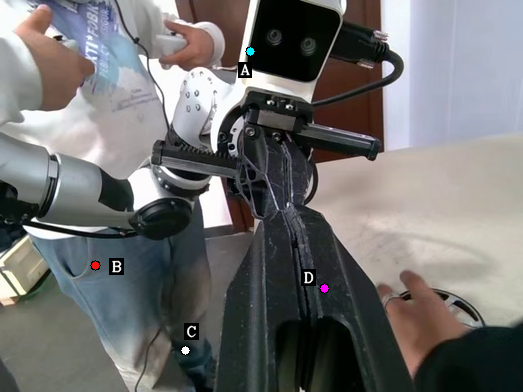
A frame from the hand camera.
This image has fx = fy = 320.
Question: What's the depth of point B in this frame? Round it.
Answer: 56 cm.

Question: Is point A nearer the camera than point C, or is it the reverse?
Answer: Point A.

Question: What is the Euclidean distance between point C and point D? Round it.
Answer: 95 cm.

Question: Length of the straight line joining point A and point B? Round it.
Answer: 52 cm.

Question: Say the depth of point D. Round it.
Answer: 6 cm.

